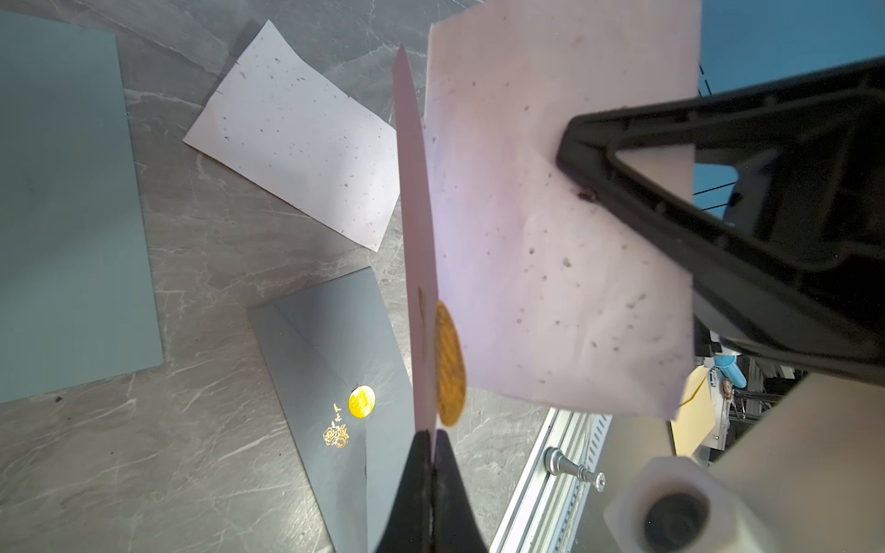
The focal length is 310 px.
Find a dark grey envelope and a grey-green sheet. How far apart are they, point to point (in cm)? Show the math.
Dark grey envelope: pixel (330, 373), depth: about 26.6 cm
Grey-green sheet: pixel (67, 206), depth: about 19.4 cm
Gap across the image: about 18.6 cm
Depth gap = 26.6 - 19.4 = 7.2 cm
Straight-line distance = sqrt(gap across the image^2 + depth gap^2) = sqrt(18.6^2 + 7.2^2) = 19.9 cm
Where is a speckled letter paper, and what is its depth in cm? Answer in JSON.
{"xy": [551, 240], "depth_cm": 10.1}
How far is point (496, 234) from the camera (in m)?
0.11
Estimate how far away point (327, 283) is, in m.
0.28
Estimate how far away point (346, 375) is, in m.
0.27
